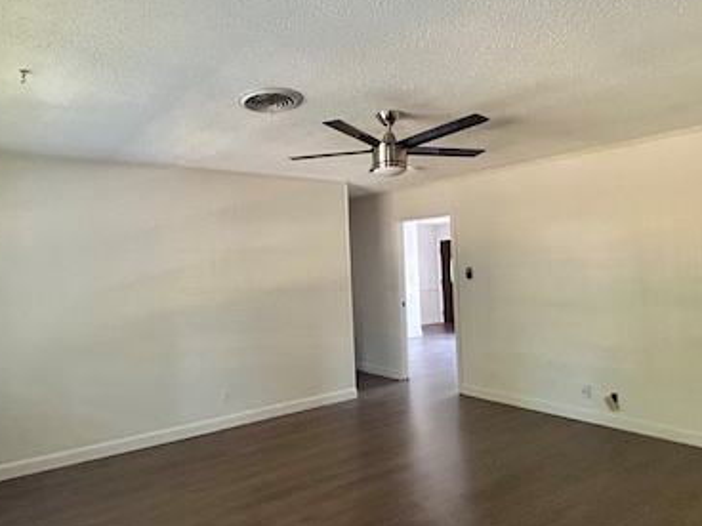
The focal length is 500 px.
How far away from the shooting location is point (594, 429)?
4.60 meters

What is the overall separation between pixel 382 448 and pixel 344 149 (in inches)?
94.5

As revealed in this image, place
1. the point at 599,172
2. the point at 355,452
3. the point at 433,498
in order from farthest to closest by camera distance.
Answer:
1. the point at 599,172
2. the point at 355,452
3. the point at 433,498

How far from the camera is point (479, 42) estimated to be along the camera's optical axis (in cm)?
230

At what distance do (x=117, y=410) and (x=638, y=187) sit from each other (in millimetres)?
4636

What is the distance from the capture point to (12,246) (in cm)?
333

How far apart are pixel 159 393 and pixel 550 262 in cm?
378

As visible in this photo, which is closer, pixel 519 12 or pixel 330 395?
pixel 519 12

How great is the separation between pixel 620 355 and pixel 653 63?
2.69 metres

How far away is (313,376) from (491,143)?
2.84 meters

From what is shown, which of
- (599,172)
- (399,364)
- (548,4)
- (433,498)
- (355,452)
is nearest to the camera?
(548,4)

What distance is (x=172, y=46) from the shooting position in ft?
6.64

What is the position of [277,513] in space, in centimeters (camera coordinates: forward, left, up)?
(292, 46, -149)

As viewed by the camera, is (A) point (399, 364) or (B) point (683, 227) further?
(A) point (399, 364)

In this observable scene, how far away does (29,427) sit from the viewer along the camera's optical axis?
11.0 feet

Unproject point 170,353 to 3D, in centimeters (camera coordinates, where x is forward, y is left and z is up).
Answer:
(413, 160, -79)

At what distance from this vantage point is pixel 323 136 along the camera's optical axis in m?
3.60

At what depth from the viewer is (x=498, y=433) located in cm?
443

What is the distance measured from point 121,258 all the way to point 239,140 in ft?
4.69

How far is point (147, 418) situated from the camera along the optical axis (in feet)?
13.0

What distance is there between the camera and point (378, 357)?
671cm

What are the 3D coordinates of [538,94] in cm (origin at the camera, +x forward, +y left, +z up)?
(307, -104, 98)

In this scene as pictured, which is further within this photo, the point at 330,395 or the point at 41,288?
the point at 330,395
